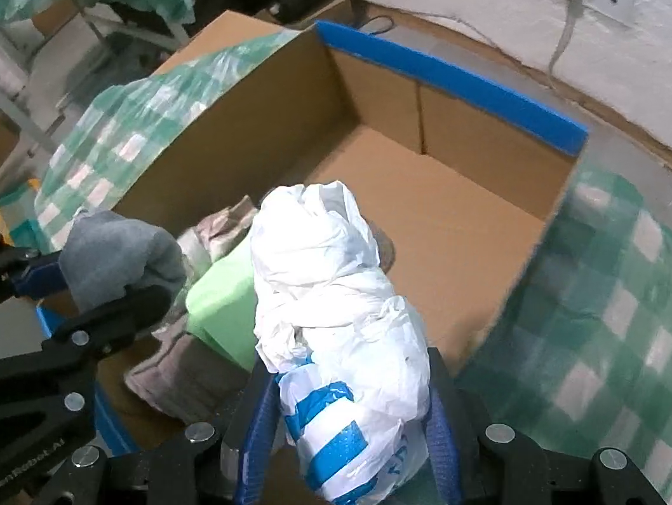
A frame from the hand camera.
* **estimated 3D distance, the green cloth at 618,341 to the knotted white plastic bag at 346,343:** 9.2 inches.
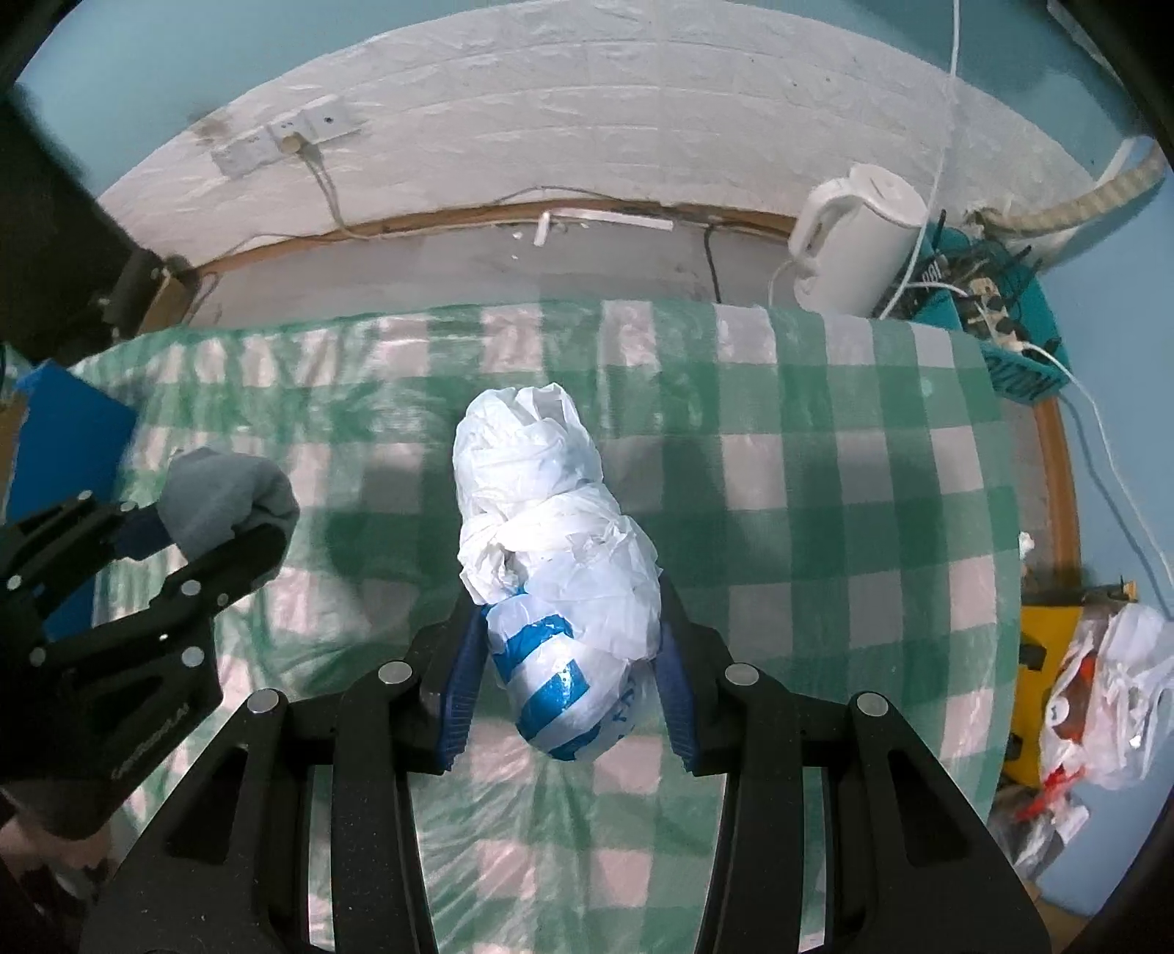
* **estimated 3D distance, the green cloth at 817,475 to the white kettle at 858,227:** 18.2 inches.
